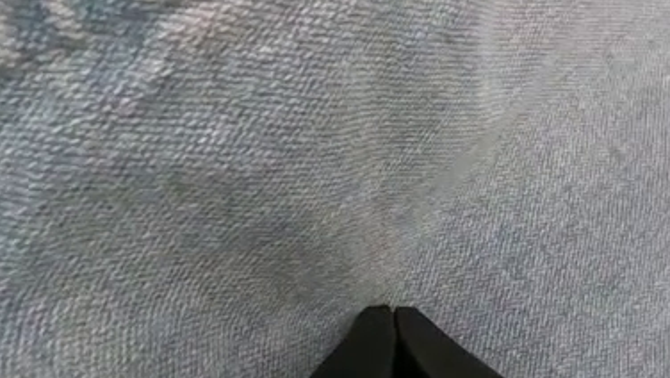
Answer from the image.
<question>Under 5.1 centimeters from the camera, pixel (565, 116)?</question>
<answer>nope</answer>
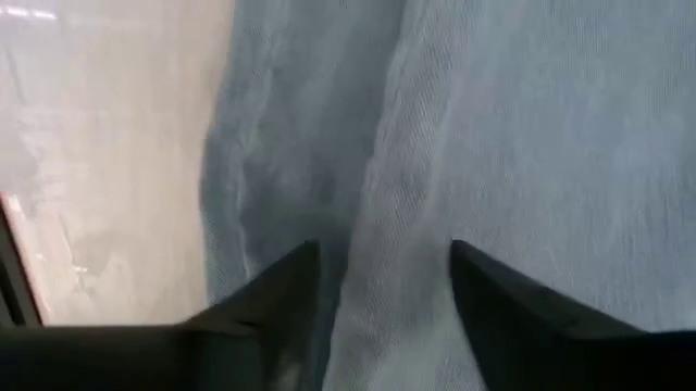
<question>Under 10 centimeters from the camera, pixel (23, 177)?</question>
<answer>nope</answer>
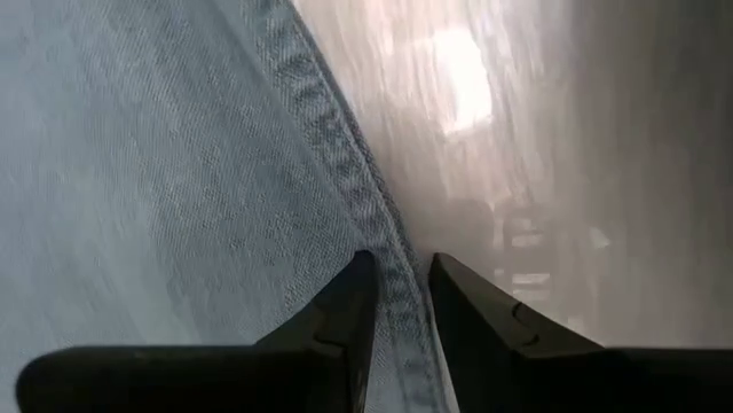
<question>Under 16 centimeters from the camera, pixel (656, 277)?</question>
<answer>yep</answer>
